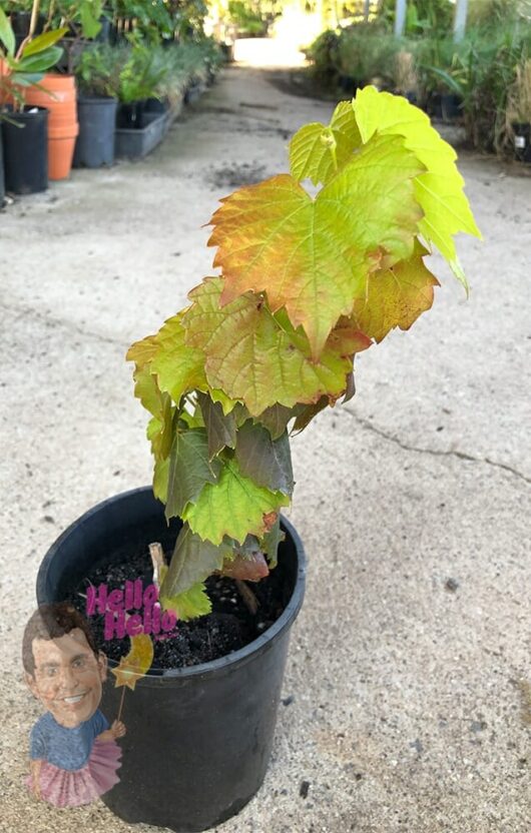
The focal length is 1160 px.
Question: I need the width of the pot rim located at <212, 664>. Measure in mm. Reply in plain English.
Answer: Edge to edge, the pot rim located at <212, 664> spans 182 millimetres.

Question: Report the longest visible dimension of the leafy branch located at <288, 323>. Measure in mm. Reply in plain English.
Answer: End to end, the leafy branch located at <288, 323> spans about 334 millimetres.

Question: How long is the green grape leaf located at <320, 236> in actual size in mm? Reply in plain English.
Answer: The longest visible dimension of the green grape leaf located at <320, 236> is 130 millimetres.

